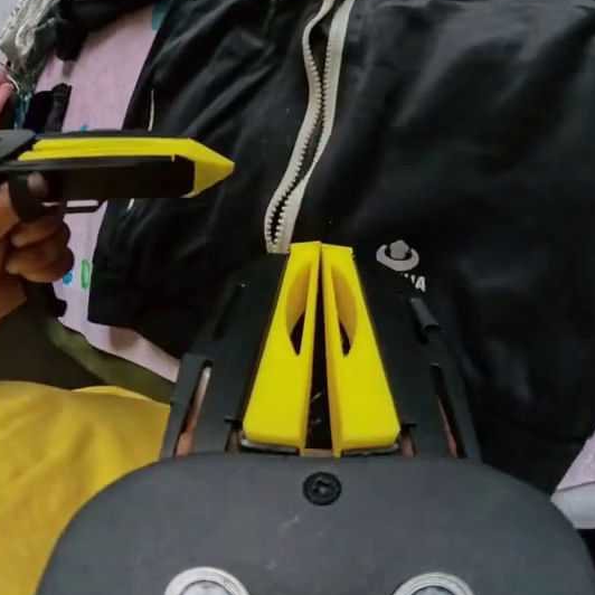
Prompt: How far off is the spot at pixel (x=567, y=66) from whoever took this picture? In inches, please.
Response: about 3.8 in

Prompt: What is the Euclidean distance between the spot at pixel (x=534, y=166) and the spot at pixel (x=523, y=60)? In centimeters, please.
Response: about 6.4 cm

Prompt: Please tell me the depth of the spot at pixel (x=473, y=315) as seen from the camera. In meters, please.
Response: about 0.155 m

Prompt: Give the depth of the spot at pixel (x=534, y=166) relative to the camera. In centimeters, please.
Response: about 12.4 cm

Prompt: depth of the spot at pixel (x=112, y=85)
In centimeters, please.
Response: about 33.1 cm

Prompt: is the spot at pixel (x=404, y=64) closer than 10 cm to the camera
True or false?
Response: false

